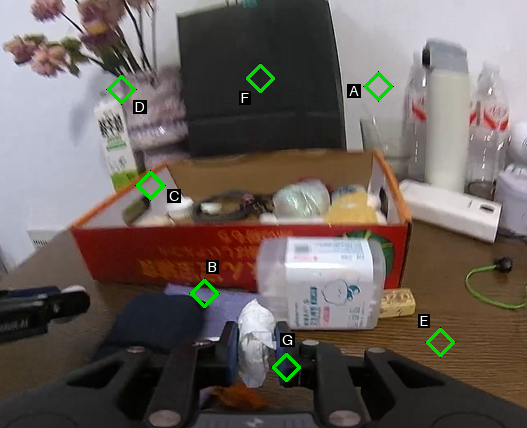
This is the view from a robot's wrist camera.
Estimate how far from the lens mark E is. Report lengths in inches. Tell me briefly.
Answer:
7.3 in from the camera.
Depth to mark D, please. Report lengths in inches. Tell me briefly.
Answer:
22.1 in, roughly.
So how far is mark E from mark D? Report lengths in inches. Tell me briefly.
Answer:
Roughly 26.7 in.
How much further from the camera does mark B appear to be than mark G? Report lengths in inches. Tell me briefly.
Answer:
Close to 7.0 in.
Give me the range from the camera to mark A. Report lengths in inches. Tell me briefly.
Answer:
It's roughly 19.3 in from the lens.
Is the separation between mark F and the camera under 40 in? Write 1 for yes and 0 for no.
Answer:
1
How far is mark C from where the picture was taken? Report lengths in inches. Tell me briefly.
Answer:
About 17.2 in.
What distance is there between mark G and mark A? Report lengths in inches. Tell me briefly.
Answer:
Estimated: 20.9 in.
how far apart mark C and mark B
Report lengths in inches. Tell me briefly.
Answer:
Somewhere around 9.4 in.
